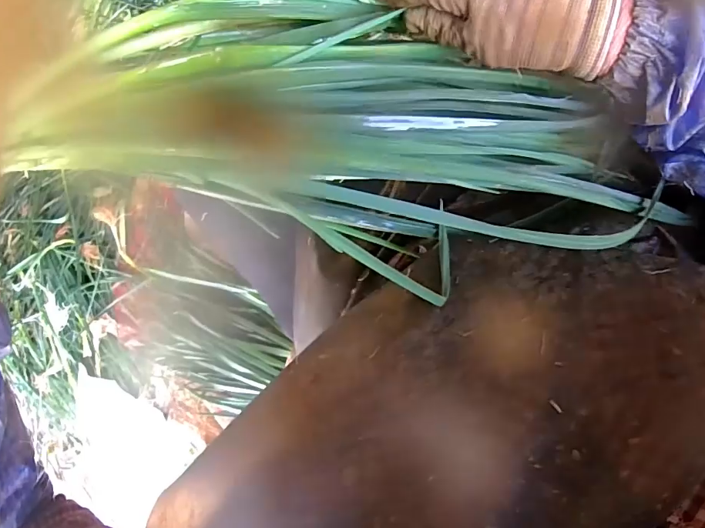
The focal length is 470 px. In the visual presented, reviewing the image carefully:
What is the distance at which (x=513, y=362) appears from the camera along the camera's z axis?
0.647 feet

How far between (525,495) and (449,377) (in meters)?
0.068

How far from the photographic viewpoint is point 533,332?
0.205 metres

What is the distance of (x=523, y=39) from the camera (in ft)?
0.722

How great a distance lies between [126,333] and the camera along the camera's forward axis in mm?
1125

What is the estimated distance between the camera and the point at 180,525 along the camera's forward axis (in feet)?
0.610

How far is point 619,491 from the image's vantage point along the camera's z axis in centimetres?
13.7

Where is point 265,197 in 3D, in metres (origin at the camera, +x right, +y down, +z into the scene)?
(-0.044, -0.034, 0.237)

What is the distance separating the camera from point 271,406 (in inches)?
9.22

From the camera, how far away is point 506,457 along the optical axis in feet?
0.545

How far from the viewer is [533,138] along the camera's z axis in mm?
303

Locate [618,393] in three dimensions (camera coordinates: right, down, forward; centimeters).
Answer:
(10.7, 5.3, 16.5)

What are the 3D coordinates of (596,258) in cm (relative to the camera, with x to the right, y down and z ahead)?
(12.6, -0.3, 22.3)
